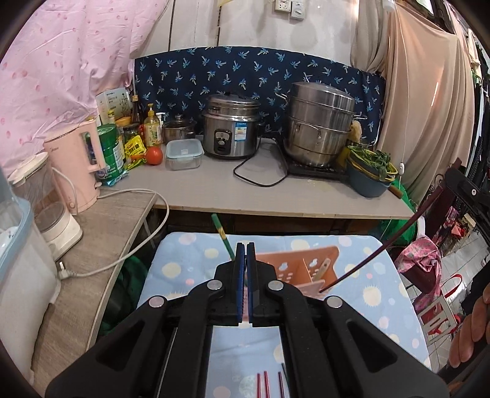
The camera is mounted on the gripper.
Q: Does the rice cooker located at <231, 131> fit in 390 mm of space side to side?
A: Yes
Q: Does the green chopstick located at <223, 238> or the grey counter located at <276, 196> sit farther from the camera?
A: The grey counter is deeper.
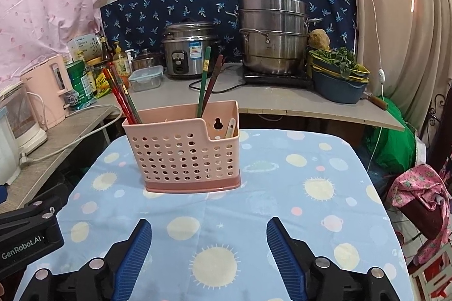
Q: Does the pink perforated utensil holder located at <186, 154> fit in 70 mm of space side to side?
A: No
